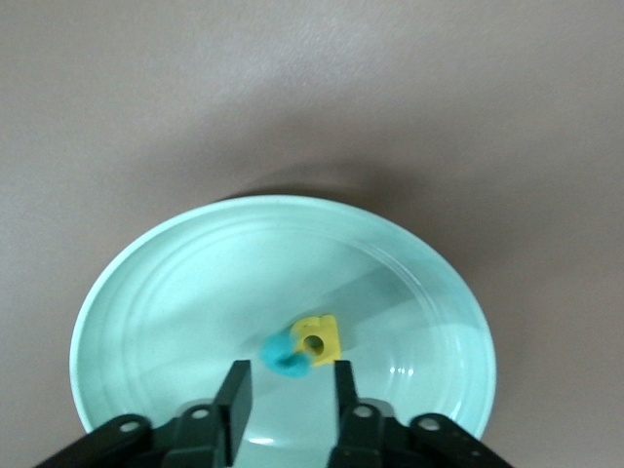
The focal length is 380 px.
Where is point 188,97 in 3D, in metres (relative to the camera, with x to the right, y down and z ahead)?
(-0.053, -0.059, 0.159)

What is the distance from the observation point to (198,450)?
91 millimetres

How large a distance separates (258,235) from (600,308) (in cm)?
17.7

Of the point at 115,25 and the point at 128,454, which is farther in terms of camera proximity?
the point at 115,25

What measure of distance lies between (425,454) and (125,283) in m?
0.139

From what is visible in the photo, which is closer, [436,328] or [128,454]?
[128,454]

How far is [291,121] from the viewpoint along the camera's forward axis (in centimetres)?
16.2

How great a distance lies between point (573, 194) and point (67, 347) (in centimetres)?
26.5

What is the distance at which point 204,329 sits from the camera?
0.623 ft

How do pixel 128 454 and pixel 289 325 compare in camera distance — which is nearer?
pixel 128 454

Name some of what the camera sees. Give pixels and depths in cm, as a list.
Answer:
- green plate [195, 283]: 18.1 cm

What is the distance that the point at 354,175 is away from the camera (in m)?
0.170

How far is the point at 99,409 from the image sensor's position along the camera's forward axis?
0.604 ft

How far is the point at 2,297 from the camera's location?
190 mm

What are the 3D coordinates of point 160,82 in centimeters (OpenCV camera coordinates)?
(-6.5, -6.5, 15.7)

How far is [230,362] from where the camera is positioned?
196mm

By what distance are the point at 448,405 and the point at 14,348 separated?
0.230m

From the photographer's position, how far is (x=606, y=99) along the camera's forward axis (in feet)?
0.522
